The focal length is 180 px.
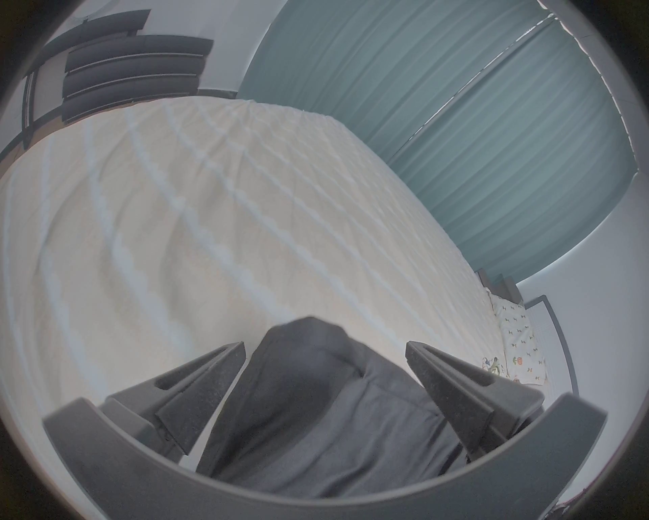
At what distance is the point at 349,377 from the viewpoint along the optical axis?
5.91 inches

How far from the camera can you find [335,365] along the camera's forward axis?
5.44 inches

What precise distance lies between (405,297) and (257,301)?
0.851 ft

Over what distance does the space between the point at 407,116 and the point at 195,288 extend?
149.2 centimetres

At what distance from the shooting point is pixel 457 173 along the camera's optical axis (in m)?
1.00

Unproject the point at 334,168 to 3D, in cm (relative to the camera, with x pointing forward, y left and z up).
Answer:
(42.3, -2.8, 23.6)

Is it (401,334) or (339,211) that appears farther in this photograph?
(339,211)

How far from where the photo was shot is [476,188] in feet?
3.23

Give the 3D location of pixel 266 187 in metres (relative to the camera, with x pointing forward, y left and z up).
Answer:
(0.242, 0.085, 0.107)

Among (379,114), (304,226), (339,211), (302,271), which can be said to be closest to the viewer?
(302,271)

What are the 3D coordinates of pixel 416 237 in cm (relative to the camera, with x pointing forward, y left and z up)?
(51.8, -29.6, 7.2)

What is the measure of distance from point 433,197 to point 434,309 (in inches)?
46.84

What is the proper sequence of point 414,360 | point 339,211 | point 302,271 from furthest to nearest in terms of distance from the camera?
1. point 339,211
2. point 302,271
3. point 414,360

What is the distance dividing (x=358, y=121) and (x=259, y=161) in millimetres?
1284

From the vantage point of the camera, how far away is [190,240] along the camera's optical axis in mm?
142

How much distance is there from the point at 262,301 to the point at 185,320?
69 mm

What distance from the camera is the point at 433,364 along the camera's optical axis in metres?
0.06

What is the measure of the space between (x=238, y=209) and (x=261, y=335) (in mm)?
146

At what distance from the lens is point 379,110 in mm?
1008

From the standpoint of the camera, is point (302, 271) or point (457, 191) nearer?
point (302, 271)

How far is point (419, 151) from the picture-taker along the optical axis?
3.432 feet

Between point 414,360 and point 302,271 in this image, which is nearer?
point 414,360

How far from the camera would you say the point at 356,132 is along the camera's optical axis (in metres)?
1.17
